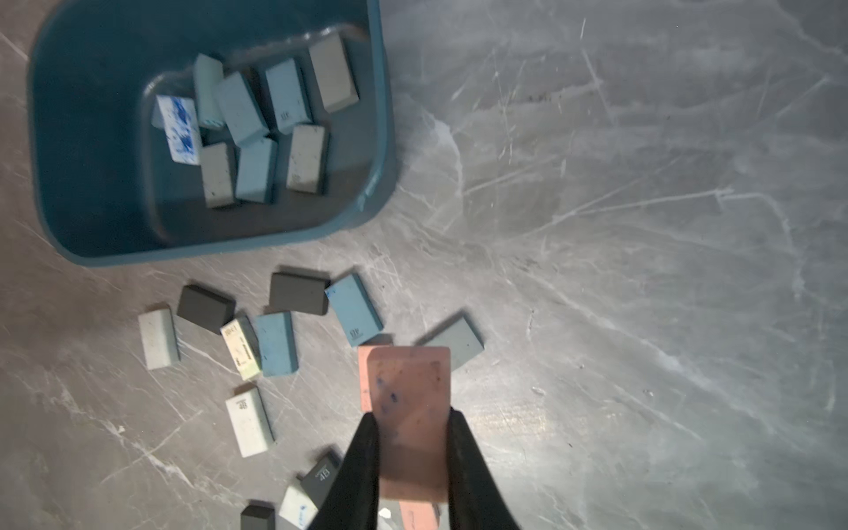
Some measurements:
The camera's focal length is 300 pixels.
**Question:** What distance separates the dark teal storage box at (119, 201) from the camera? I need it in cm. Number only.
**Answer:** 23.7

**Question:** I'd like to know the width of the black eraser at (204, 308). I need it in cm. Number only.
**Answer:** 2.8

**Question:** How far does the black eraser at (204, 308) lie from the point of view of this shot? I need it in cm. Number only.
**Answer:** 23.8

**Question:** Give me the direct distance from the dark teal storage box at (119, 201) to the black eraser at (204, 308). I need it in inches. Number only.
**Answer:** 4.1

